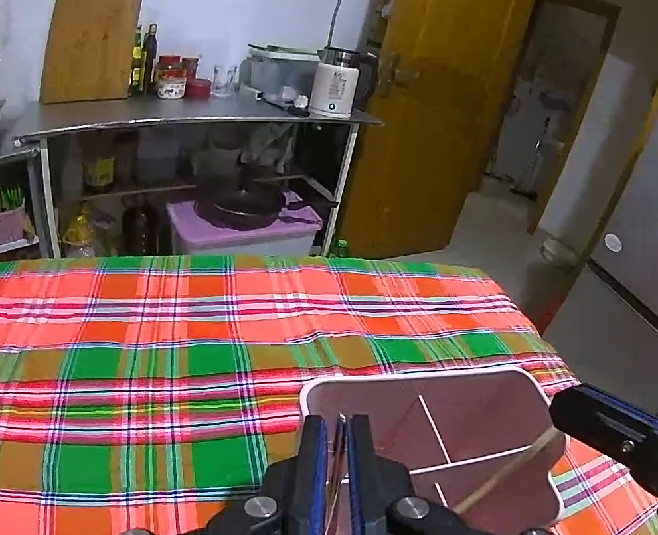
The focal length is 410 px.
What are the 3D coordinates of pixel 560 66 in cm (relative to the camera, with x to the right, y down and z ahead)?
(196.6, -183.5, 283.0)

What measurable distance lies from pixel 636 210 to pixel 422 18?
1.026 meters

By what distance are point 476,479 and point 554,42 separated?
3.790 meters

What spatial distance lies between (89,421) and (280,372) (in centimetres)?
17.4

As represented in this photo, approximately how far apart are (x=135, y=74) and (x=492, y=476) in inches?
59.35

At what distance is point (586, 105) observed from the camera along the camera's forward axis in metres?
2.359

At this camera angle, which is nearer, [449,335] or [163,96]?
[449,335]

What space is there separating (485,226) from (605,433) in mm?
2866

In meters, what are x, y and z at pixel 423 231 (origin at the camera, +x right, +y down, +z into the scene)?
(0.488, -0.191, 2.088)

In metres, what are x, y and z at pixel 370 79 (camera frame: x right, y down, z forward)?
(0.138, -0.652, 1.300)

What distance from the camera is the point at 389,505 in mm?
73

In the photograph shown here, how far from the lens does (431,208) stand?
2.009m

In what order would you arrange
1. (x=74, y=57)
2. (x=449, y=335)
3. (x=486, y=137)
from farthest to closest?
(x=486, y=137)
(x=74, y=57)
(x=449, y=335)

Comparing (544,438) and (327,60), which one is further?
(327,60)

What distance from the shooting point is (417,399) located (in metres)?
0.217

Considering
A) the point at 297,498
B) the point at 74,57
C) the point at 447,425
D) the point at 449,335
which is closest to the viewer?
the point at 297,498

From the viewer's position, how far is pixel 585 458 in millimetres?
329

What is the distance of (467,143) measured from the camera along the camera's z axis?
1.875m

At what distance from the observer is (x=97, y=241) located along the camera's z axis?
134.0 cm

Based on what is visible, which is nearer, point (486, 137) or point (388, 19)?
point (388, 19)

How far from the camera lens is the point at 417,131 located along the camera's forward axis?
5.417 feet

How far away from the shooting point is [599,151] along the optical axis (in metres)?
2.346

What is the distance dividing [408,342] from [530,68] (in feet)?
12.061
